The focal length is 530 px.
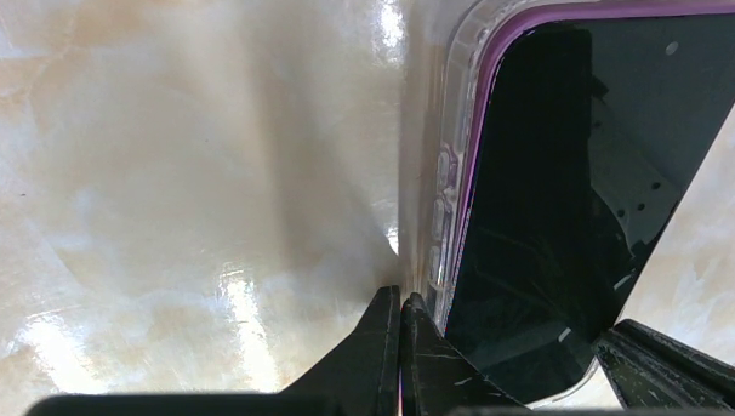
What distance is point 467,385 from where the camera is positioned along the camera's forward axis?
0.260 ft

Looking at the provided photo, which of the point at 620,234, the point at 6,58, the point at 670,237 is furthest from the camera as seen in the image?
the point at 670,237

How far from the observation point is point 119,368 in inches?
5.24

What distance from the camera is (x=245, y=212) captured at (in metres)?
0.120

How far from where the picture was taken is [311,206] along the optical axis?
0.409 ft

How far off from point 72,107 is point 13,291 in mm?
44

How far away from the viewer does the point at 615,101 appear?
0.382 feet

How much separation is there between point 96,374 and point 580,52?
0.135 meters

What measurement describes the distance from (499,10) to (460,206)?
0.141 feet

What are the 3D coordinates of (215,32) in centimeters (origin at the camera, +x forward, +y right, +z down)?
(9.8, -2.7, -3.2)

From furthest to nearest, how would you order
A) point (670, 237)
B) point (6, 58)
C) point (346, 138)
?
point (670, 237) > point (346, 138) > point (6, 58)

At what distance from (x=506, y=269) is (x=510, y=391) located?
0.059 m

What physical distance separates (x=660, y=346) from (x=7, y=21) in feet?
0.581

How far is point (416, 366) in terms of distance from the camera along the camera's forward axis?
88 millimetres

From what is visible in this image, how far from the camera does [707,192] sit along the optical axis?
0.171m

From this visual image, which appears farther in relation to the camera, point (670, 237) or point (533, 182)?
point (670, 237)

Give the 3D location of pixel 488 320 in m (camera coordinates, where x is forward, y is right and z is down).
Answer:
(0.147, 0.035, 0.032)

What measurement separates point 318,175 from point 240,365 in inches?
2.45

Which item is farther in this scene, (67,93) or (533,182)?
(533,182)

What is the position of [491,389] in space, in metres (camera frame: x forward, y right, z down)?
(0.078, 0.019, 0.028)

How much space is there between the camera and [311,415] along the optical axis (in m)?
0.032

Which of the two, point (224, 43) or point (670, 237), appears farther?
point (670, 237)

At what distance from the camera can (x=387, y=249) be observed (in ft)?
0.459
